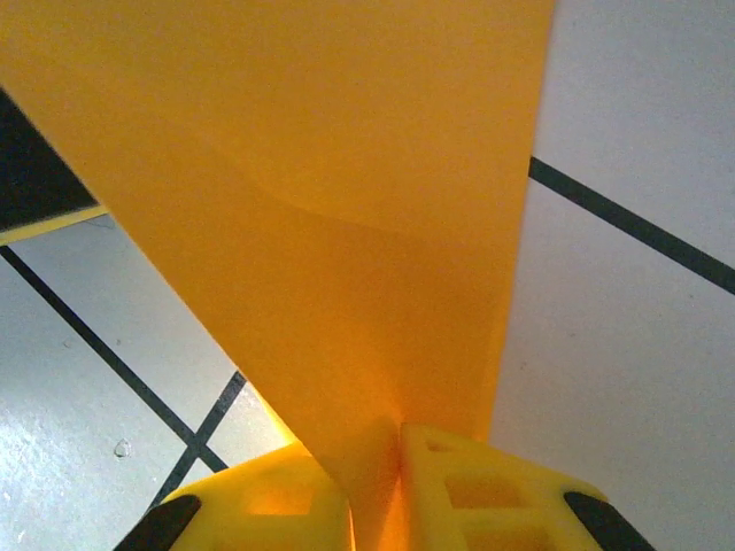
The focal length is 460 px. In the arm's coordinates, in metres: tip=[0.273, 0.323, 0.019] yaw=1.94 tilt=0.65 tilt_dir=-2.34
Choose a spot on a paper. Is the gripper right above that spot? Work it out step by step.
Paper: pixel (320, 172)
Spot straight below the gripper: (377, 447)
Gap right in the image ≈ -0.012 m
Gap up in the image ≈ 0.060 m
Image right, in the arm's axes = (cos(yaw), sin(yaw)) = (cos(1.94), sin(1.94)) = (-0.361, 0.933)
Image up, in the arm's axes = (-sin(yaw), cos(yaw)) = (-0.933, -0.361)
Move = gap right × image right + gap up × image up = -0.012 × (-0.361, 0.933) + 0.060 × (-0.933, -0.361) = (-0.052, -0.033) m
New position = tip + move = (0.273, 0.323) + (-0.052, -0.033) = (0.221, 0.290) m
Distance to move = √((-0.052)² + (-0.033)²) = 0.062 m
Lined up (within 0.02 m)? 0.062 ≥ 0.02, so no
